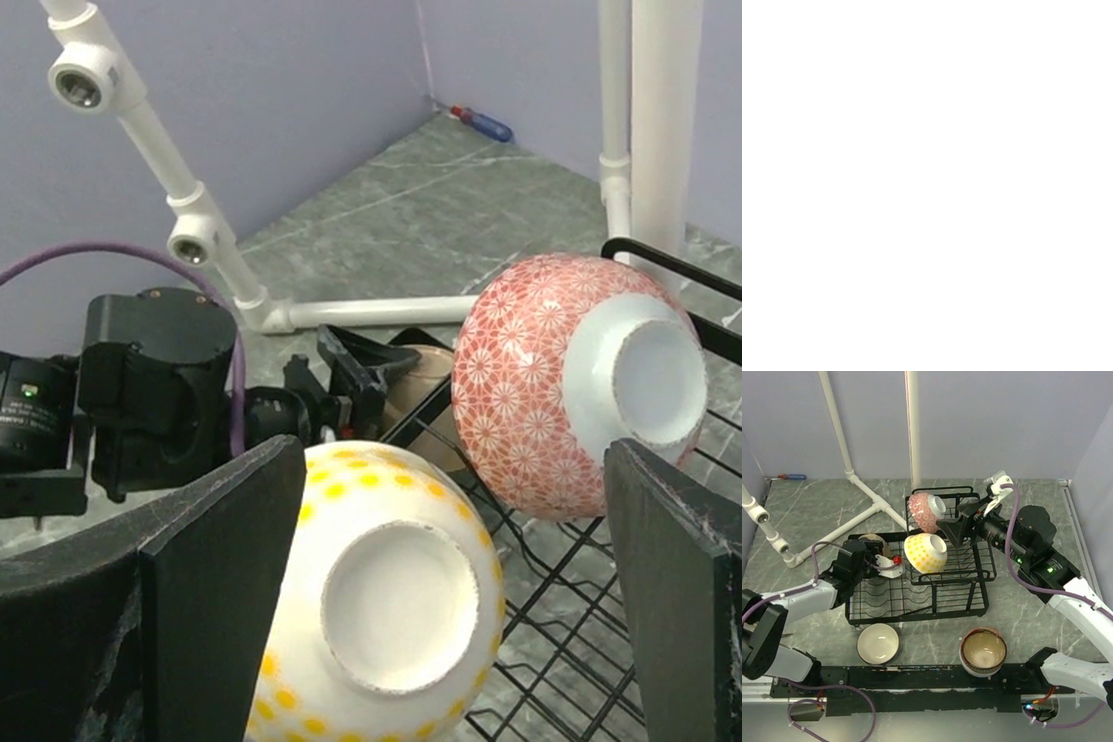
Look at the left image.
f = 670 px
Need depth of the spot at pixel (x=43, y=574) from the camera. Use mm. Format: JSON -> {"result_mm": 79}
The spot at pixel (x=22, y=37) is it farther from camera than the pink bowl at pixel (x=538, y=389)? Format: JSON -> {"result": true}
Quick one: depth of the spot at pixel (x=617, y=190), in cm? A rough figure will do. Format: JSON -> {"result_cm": 68}
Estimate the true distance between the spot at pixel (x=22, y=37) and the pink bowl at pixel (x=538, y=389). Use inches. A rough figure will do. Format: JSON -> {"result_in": 24}
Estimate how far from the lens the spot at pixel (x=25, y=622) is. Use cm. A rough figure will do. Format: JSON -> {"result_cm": 6}
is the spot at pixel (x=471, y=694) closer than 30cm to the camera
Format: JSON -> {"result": true}
